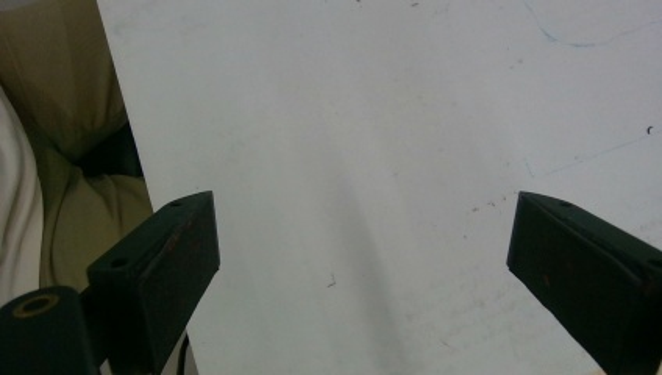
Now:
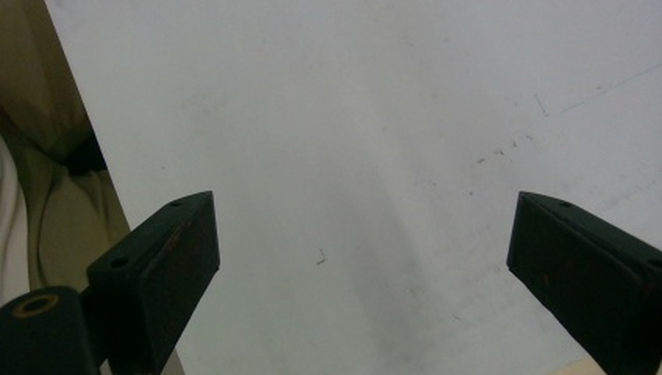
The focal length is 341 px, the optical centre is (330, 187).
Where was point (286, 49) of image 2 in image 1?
[316, 95]
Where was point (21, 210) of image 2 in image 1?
[37, 208]
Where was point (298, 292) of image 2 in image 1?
[309, 310]
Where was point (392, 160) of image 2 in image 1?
[400, 201]
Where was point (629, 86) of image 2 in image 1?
[600, 159]
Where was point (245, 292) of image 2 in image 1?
[261, 307]
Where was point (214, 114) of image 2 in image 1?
[247, 145]
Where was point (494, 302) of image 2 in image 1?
[477, 332]
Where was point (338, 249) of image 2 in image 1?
[346, 274]
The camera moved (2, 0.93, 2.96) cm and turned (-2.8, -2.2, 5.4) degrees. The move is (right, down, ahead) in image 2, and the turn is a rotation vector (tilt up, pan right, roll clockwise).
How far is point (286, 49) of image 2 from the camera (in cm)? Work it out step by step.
In image 1: (316, 95)
Lens distortion: small
Without the rotation = (316, 95) rotated by (2.8, 2.2, -5.4) degrees = (319, 78)
Parallax in x = 319 − 286 = 33 px
Pixels from centre = 319 − 330 = -11 px
Depth = (focal length × move right − pixels from centre × move ahead) ÷ parallax = (341 × 2 − (-11) × 2.96) ÷ 33 = (682 − (-32.56)) ÷ 33 = 714.56 ÷ 33 = 21.7 cm
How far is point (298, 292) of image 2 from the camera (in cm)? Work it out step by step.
In image 1: (309, 310)
Lens distortion: small
Without the rotation = (309, 310) rotated by (2.8, 2.2, -5.4) degrees = (333, 292)
Parallax in x = 333 − 298 = 35 px
Pixels from centre = 333 − 330 = 3 px
Depth = (focal length × move right − pixels from centre × move ahead) ÷ parallax = (341 × 2 − 3 × 2.96) ÷ 35 = (682 − 8.88) ÷ 35 = 673.12 ÷ 35 = 19.2 cm
